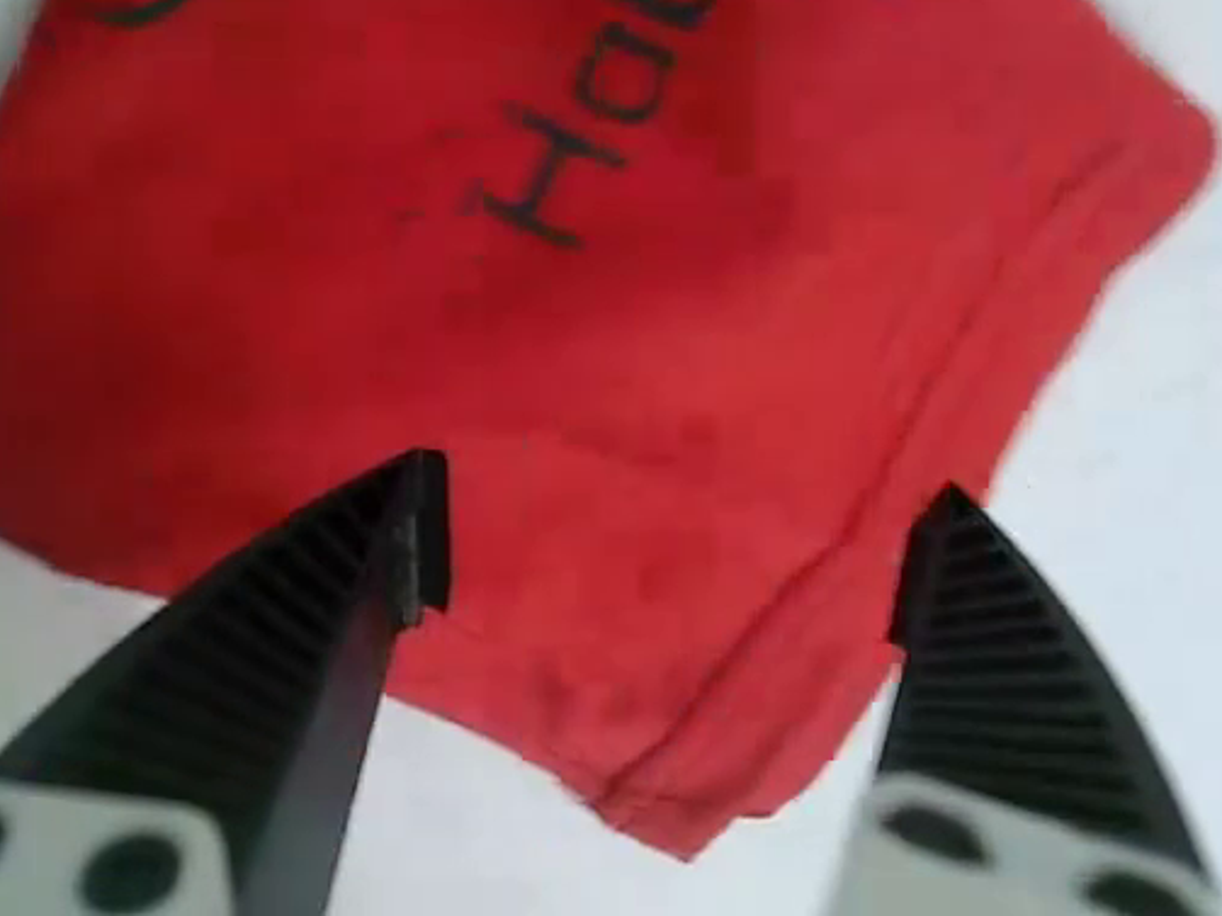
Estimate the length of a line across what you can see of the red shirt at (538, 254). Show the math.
Actual size ≈ 16.2 cm
Opposite edges: (38, 20), (997, 468)
Apparent size = √((997 - 38)² + (468 - 20)²) = 1058 px
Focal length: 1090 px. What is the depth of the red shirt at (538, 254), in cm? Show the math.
Distance from the camera = focal length × actual size / apparent size = 1090 × 16.2 / 1058 = 16.7 cm
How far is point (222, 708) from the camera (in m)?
0.090
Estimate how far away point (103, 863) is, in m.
0.071
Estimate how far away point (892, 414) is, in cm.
17.3
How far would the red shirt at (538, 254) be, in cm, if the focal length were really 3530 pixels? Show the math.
Distance from the camera = focal length × actual size / apparent size = 3530 × 16.2 / 1058 = 54.1 cm
